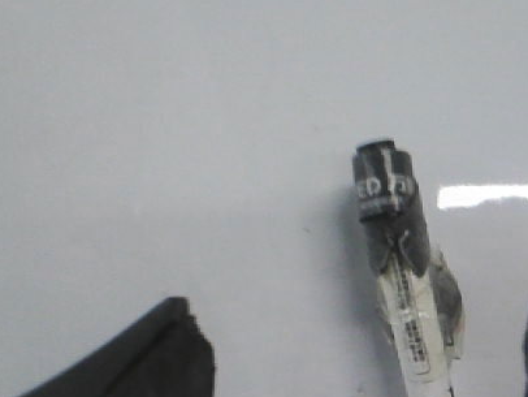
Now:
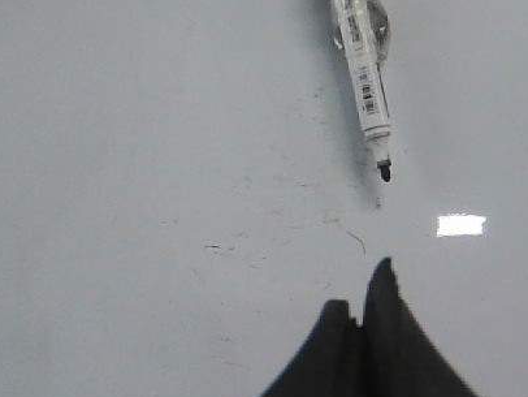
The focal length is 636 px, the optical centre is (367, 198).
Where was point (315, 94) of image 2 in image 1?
out of view
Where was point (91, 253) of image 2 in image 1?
out of view
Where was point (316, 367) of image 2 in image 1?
on the gripper
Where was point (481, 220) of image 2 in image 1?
out of view
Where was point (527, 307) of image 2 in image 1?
out of view
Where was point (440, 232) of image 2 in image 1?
out of view
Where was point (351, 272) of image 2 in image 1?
out of view
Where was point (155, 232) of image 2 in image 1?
out of view
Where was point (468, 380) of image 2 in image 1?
out of view
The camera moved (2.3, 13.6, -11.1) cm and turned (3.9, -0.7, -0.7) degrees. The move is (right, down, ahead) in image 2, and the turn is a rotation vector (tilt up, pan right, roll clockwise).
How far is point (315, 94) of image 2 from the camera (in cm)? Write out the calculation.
In image 1: out of view, so can't triangulate
Depth ~ 32.5 cm
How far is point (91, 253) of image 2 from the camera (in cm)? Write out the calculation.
In image 1: out of view, so can't triangulate
Depth ~ 31.9 cm
